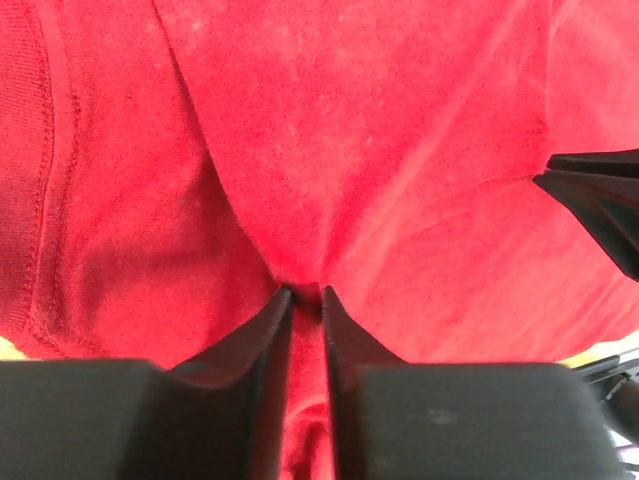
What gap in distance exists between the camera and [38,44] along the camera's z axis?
115mm

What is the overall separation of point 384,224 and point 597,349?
1.166 feet

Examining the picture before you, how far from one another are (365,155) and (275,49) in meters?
0.059

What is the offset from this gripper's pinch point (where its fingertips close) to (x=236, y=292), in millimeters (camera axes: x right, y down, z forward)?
(-33, 3, 30)

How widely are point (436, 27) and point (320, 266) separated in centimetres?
11.8

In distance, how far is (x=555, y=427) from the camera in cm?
3.0

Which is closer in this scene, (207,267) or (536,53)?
(207,267)

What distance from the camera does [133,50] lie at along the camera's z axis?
0.420ft

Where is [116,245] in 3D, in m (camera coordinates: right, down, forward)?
(-0.078, 0.000, 0.147)

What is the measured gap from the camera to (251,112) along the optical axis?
0.489ft

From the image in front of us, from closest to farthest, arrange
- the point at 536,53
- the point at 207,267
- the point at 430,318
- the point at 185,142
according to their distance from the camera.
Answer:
the point at 185,142 < the point at 207,267 < the point at 536,53 < the point at 430,318

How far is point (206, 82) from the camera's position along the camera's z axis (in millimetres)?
139

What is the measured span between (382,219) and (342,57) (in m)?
0.076

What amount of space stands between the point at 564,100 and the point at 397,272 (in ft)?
0.483

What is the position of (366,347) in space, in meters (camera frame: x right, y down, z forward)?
(0.010, 0.023, 0.086)

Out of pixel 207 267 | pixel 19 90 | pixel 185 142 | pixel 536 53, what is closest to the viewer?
pixel 19 90

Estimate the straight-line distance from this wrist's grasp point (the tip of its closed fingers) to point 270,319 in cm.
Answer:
4.4

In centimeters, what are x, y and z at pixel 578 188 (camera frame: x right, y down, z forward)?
(13.9, -3.0, 21.0)

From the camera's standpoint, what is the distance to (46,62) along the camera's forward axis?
117 mm

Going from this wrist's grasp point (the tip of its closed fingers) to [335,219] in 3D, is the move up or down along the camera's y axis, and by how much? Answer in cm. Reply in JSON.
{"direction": "up", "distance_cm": 3.0}

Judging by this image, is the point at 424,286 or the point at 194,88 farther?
the point at 424,286

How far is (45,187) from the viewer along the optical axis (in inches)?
5.16

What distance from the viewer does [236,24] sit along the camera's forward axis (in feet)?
0.444

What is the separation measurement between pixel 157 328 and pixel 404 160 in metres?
0.136

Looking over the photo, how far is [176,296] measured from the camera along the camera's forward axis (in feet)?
0.546

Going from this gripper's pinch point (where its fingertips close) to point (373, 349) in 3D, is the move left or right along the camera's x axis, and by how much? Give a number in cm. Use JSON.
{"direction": "right", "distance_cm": 1.8}

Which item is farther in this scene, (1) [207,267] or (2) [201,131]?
(1) [207,267]
